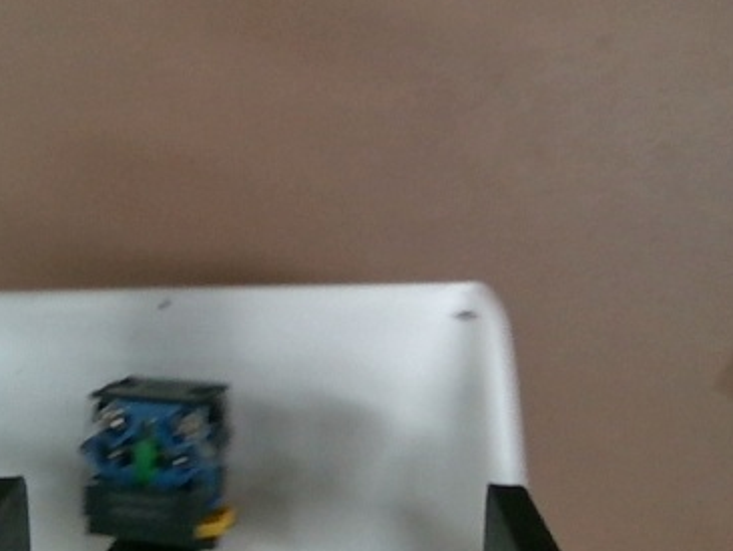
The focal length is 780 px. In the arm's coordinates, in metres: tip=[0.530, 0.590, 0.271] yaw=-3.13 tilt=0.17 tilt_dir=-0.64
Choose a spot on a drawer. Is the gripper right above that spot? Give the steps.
Drawer: pixel (350, 395)
Spot straight below the gripper: (311, 403)
Offset right in the picture ≈ 0.012 m
Offset up in the picture ≈ 0.003 m
Picture right, in the arm's axes = (cos(yaw), sin(yaw)) = (cos(-3.13), sin(-3.13)) = (-1.000, -0.012)
Picture up, in the arm's axes = (-sin(yaw), cos(yaw)) = (0.012, -1.000)
Move = offset right * picture right + offset up * picture up = 0.012 * (-1.000, -0.012) + 0.003 * (0.012, -1.000) = (-0.012, -0.003) m
Target = tip + move = (0.530, 0.590) + (-0.012, -0.003) = (0.518, 0.587) m
Distance to move = sqrt((-0.012)^2 + (-0.003)^2) = 0.012 m
Lined up (within 0.02 m)? 0.012 < 0.02, so yes
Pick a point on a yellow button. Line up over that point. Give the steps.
Yellow button: pixel (151, 535)
Spot straight below the gripper: (311, 403)
Offset right in the picture ≈ -0.043 m
Offset up in the picture ≈ -0.032 m
Picture right, in the arm's axes = (cos(yaw), sin(yaw)) = (cos(-3.13), sin(-3.13)) = (-1.000, -0.012)
Picture up, in the arm's axes = (-sin(yaw), cos(yaw)) = (0.012, -1.000)
Move = offset right * picture right + offset up * picture up = -0.043 * (-1.000, -0.012) + (-0.032) * (0.012, -1.000) = (0.043, 0.033) m
Target = tip + move = (0.530, 0.590) + (0.043, 0.033) = (0.573, 0.623) m
Distance to move = sqrt(0.043^2 + 0.033^2) = 0.054 m
Lined up before moving (within 0.02 m)? 0.054 >= 0.02, so no
